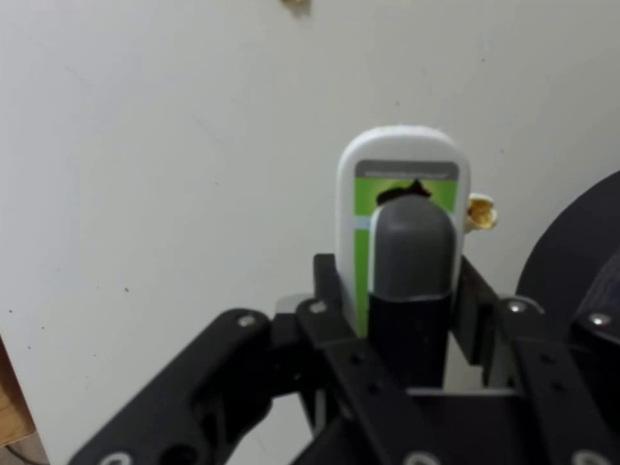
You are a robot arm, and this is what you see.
measured depth of the green label seen at (362, 196) - 14 cm
pixel (284, 320) depth (from camera) - 13 cm
depth reading for pixel (318, 325) - 12 cm
depth of pixel (353, 403) - 8 cm
camera-to-pixel (496, 101) distance - 21 cm
deeper object, pixel (31, 283) vs pixel (201, 354) - Pixel (31, 283)
pixel (135, 284) camera range - 23 cm
